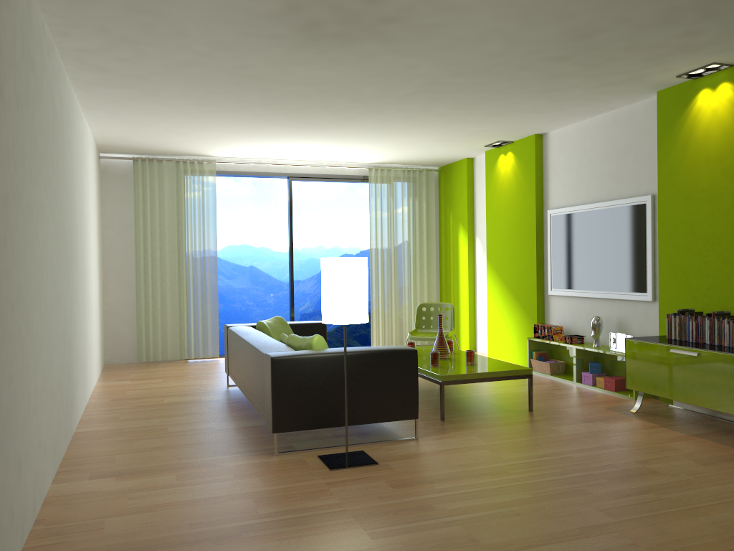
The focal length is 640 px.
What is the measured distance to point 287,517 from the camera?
302cm

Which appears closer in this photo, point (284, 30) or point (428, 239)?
point (284, 30)

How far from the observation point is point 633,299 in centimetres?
582

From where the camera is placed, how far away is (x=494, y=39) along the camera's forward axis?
4.10 m

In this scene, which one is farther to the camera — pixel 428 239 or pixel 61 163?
pixel 428 239

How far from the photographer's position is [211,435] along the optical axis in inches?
178

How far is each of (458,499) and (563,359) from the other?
3.95m

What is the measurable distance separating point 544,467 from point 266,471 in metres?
1.62

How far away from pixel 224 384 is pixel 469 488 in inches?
147

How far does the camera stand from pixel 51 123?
3.85 meters

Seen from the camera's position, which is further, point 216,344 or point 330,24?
point 216,344

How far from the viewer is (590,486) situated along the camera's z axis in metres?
3.39

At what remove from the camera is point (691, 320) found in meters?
4.79

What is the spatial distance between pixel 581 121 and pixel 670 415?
3.09m

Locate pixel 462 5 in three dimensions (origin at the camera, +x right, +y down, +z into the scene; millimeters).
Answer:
(535, -1508, 3551)

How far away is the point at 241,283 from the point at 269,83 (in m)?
10.0

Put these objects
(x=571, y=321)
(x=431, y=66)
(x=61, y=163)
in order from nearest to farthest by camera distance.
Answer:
(x=61, y=163)
(x=431, y=66)
(x=571, y=321)

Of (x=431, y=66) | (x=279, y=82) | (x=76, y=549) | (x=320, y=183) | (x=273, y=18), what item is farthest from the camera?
(x=320, y=183)

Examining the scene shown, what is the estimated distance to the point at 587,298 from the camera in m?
6.47

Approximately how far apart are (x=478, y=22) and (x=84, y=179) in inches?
153

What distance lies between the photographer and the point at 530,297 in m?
7.26

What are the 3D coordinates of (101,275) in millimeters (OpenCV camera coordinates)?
(-3240, -4, 7756)

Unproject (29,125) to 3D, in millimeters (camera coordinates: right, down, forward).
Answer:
(-1640, -725, 3085)
